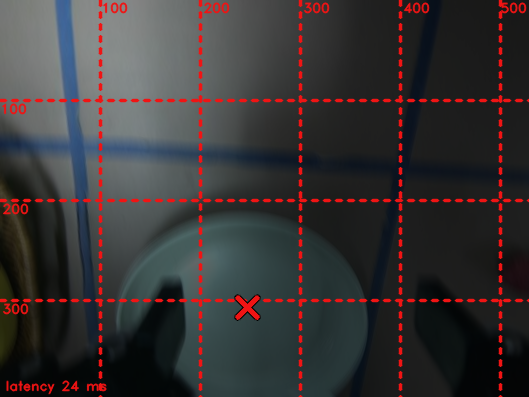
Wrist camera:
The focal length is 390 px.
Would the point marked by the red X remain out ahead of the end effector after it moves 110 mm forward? yes
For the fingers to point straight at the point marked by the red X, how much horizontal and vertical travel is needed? It needs 34 mm left and 83 mm down.
